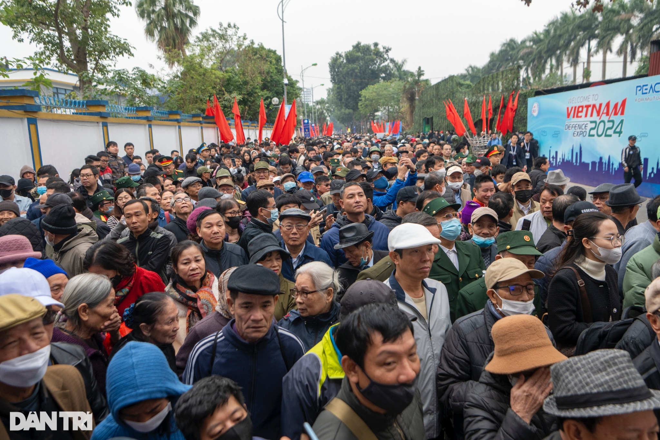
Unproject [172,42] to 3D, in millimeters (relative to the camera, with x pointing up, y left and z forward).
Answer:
(11979, 10623, 31422)

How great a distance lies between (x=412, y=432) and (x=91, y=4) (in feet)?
67.1

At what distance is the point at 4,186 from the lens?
6734mm

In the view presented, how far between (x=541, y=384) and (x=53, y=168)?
858cm

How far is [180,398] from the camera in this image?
183 centimetres

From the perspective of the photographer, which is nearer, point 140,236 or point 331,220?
point 140,236

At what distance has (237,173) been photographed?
991 centimetres

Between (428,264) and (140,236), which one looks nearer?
(428,264)

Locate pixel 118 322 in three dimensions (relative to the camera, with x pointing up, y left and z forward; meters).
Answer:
(-0.65, 1.33, 2.94)

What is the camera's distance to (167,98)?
27.2m

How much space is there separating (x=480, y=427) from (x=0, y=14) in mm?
8110

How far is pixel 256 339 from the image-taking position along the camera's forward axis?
244cm

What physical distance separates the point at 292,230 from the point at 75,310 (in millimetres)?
1948

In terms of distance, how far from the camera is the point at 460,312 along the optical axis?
3.19 m

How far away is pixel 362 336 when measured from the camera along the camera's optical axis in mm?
1821

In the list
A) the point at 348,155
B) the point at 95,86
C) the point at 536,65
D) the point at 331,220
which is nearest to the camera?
the point at 331,220

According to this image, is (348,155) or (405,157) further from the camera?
(348,155)

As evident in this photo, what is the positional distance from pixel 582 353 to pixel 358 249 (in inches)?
72.7

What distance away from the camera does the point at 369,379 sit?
5.84 feet

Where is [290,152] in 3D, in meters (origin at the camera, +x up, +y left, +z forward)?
(2.08, 1.22, 14.38)

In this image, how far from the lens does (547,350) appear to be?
1.99 meters

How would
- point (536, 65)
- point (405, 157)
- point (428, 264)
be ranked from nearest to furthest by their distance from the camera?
1. point (428, 264)
2. point (405, 157)
3. point (536, 65)

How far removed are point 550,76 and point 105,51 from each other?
204 ft
